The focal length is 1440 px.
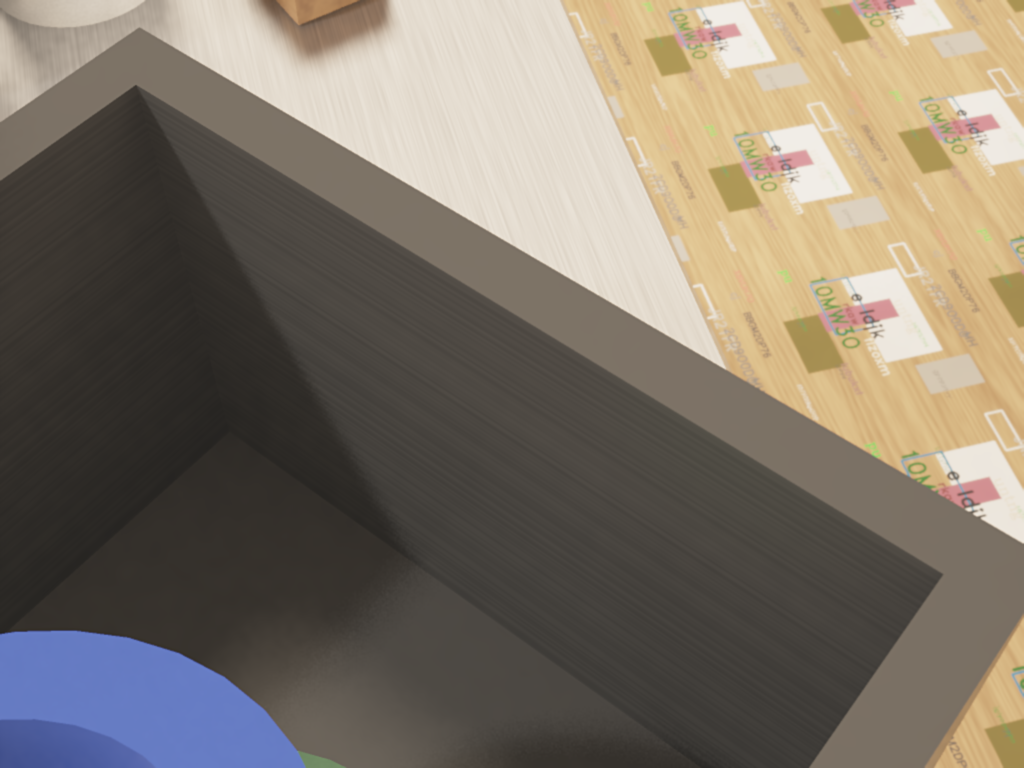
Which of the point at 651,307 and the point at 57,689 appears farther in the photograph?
the point at 651,307

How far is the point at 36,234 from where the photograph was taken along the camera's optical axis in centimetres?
27.9

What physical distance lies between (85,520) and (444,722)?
0.321 feet

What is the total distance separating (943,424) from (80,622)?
124.1 centimetres

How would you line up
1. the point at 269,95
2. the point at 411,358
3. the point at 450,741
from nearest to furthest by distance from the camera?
the point at 411,358 → the point at 450,741 → the point at 269,95

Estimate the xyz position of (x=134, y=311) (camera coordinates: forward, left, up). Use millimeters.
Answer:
(316, 83, 16)

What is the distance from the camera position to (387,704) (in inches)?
12.91

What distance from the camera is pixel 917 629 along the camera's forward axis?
0.21 m

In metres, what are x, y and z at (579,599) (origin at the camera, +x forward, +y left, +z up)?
(0.303, -0.014, -0.045)

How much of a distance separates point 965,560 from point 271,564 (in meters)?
0.18

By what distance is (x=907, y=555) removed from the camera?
0.22 m

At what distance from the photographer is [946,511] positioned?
22.2 cm

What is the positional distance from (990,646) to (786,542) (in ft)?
0.13

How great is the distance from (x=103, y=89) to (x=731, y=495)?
0.473ft

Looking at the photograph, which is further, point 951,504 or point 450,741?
point 450,741

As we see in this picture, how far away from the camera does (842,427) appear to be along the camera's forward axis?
1.46 meters

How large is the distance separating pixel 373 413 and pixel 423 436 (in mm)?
15

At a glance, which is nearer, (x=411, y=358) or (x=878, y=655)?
(x=878, y=655)

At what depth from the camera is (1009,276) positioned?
1.58 metres

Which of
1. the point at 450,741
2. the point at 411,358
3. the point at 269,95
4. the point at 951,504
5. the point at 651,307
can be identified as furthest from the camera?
the point at 269,95

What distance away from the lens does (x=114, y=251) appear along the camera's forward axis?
0.30 m

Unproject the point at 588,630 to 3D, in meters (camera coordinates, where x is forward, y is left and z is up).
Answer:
(0.310, -0.016, -0.053)

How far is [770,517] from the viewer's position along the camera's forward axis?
9.26 inches
